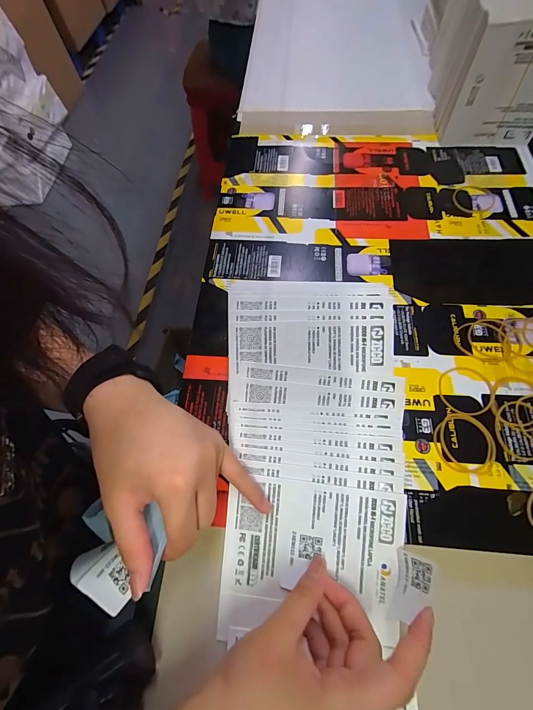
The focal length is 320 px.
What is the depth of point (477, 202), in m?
0.38
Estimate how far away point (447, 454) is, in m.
0.26
